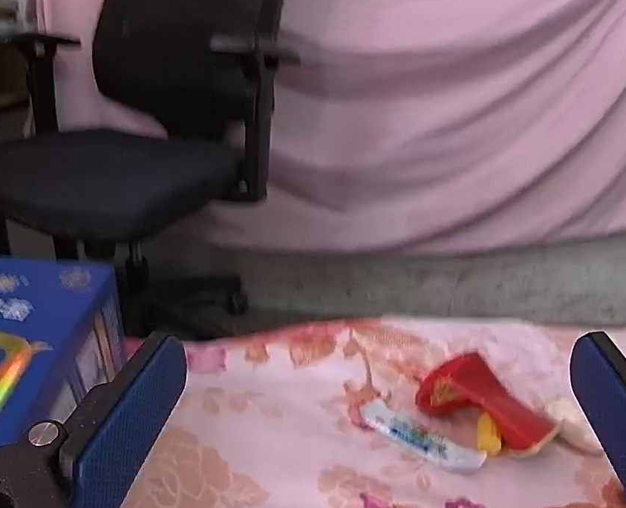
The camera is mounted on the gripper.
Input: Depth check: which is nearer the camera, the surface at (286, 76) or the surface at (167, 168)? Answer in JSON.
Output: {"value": "surface at (167, 168)"}
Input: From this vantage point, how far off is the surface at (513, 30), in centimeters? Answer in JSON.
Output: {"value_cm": 87.5}
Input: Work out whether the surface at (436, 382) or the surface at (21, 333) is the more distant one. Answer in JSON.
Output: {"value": "surface at (436, 382)"}
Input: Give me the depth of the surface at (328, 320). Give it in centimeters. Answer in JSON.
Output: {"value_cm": 126.1}
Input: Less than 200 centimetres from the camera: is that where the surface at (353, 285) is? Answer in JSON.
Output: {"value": true}
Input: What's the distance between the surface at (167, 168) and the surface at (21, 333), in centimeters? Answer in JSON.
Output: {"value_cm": 51.2}
